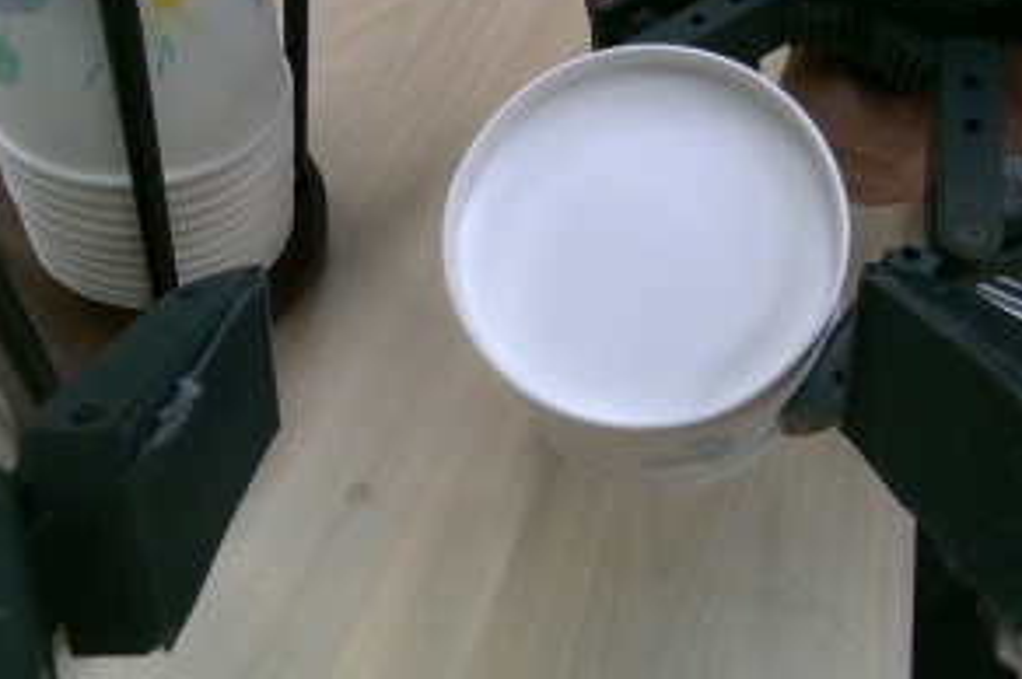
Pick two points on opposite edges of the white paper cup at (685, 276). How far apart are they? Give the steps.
Actual size ~ 5.3 cm
Edge pixels: (460, 164), (817, 343)
Size in pixels = sqrt((817 - 460)**2 + (343 - 164)**2) = 399 px
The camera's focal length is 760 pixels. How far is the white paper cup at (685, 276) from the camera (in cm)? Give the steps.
Distance from the camera = focal length * actual size / size in pixels = 760 * 5.3 / 399 = 10.1 cm
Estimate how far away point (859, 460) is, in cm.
23.8
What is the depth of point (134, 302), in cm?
20.2
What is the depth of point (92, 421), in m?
0.064
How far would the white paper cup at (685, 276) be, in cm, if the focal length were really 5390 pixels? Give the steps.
Distance from the camera = focal length * actual size / size in pixels = 5390 * 5.3 / 399 = 71.6 cm
